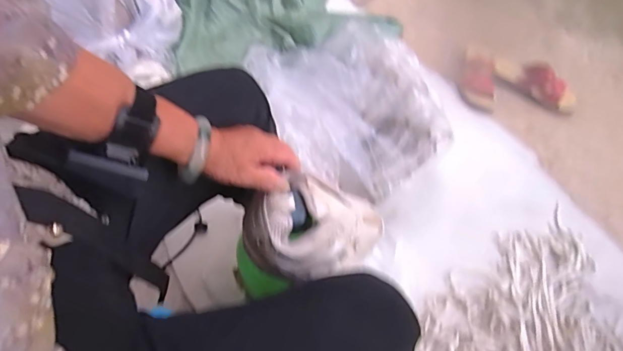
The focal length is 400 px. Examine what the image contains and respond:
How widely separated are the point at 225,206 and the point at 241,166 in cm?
44.4

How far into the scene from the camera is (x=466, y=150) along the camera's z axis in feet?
3.05

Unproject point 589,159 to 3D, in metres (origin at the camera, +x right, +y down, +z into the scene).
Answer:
(0.666, -0.038, 0.964)

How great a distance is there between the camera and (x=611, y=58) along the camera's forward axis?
115.7 cm

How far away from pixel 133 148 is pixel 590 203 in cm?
96.2

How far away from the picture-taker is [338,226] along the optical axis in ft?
1.55

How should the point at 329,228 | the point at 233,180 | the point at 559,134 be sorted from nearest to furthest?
the point at 233,180 → the point at 329,228 → the point at 559,134

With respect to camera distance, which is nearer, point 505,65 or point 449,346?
point 449,346

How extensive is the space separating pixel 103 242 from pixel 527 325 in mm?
710

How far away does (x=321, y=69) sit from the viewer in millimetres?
898

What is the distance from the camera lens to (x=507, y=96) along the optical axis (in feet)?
3.43

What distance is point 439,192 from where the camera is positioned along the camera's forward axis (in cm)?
88.2

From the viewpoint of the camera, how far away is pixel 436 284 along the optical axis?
77.1cm

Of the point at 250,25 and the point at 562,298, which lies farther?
the point at 250,25

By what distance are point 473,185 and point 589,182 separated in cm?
29.4

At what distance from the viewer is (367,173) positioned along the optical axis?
794 millimetres

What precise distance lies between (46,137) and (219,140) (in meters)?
0.16

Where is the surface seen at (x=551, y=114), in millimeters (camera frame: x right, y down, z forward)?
(614, -155, 1030)

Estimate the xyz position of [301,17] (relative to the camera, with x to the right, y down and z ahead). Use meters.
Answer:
(-0.028, -0.433, 1.106)

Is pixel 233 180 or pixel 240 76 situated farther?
pixel 240 76

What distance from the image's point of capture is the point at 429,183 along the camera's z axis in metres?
0.89

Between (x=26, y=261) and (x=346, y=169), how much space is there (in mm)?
616

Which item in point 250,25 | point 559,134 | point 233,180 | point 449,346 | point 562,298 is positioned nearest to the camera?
point 233,180
